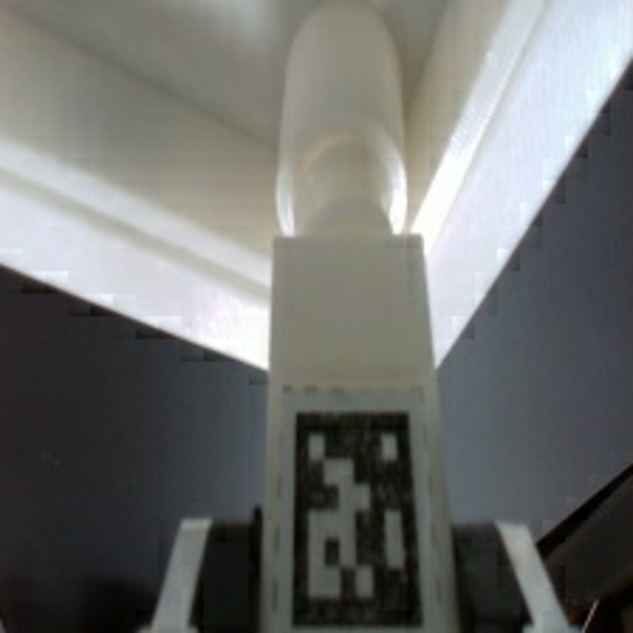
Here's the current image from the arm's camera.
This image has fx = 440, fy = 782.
[INFO] direct distance the point at (351, 196)–the point at (603, 371) (cm): 16.1
[INFO] the point at (597, 196) vs the point at (481, 481) nearer camera: point at (597, 196)
[INFO] distance between the point at (481, 481) and the point at (374, 55) (cm): 17.8
[INFO] spatial distance the point at (24, 512) to the point at (527, 72) (cm): 32.0
